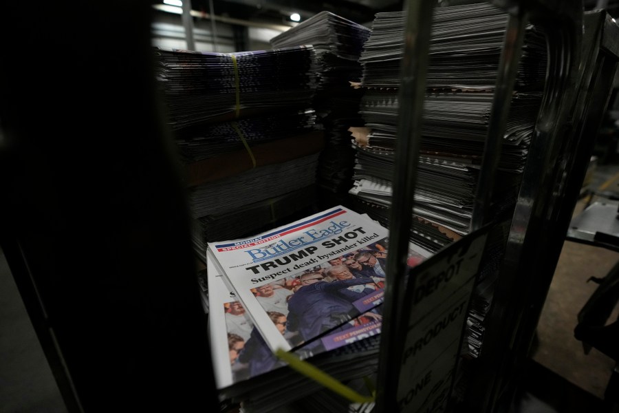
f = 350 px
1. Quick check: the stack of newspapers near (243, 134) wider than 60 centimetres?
Nope.
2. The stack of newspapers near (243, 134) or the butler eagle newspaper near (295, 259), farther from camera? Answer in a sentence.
The stack of newspapers sits farther back.
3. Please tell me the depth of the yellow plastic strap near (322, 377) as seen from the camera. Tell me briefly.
40.5 centimetres or so.
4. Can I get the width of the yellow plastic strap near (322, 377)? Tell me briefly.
About 1.4 centimetres, judging by the image.
